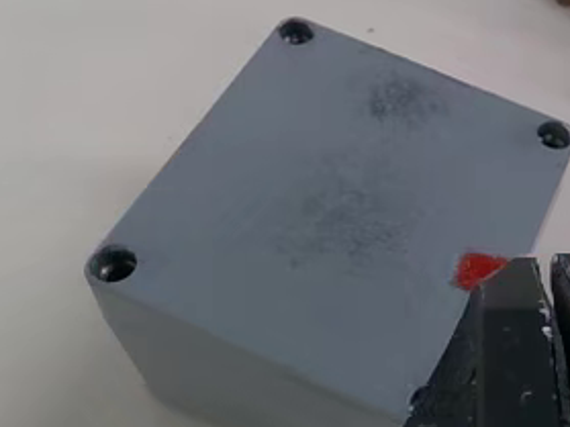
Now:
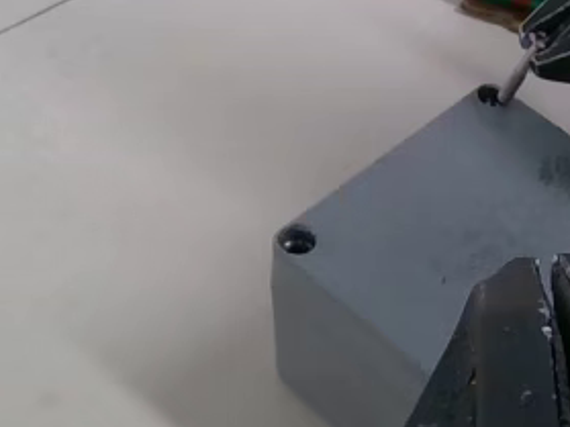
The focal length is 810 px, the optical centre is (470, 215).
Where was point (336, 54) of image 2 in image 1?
[118, 11]
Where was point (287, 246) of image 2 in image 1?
[104, 274]
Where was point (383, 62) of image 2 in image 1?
[175, 7]
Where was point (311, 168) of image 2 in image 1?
[125, 151]
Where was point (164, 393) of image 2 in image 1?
out of view
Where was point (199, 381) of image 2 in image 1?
out of view
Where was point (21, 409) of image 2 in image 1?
out of view
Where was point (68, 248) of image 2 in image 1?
out of view
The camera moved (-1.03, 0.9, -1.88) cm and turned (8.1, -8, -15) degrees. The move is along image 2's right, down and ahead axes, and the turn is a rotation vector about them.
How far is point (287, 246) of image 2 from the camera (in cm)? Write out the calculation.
Match in image 1: (104, 274)
Lens distortion: small
Without the rotation = (104, 274) rotated by (-8.1, 8, 15) degrees = (211, 304)
Shift in x = 211 - 287 = -76 px
Pixels from centre = 211 - 470 = -259 px
Depth = (focal length * move right - pixels from centre * move ahead) / shift = (810 * (-1.03) - (-259) * (-1.88)) / (-76) = (-834.3 - 486.92) / (-76) = -1321.22 / (-76) = 17.4 cm
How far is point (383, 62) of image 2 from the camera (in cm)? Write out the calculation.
Match in image 1: (175, 7)
Lens distortion: small
Without the rotation = (175, 7) rotated by (-8.1, 8, 15) degrees = (348, 80)
Shift in x = 348 - 383 = -35 px
Pixels from centre = 348 - 470 = -122 px
Depth = (focal length * move right - pixels from centre * move ahead) / shift = (810 * (-1.03) - (-122) * (-1.88)) / (-35) = (-834.3 - 229.36) / (-35) = -1063.66 / (-35) = 30.4 cm
